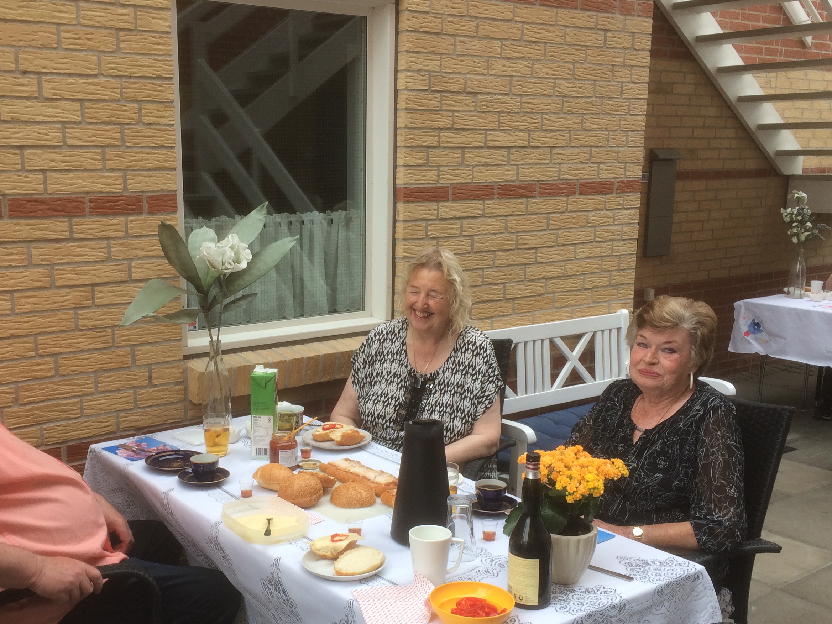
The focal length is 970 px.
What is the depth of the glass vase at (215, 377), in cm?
300.1
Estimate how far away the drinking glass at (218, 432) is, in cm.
278.8
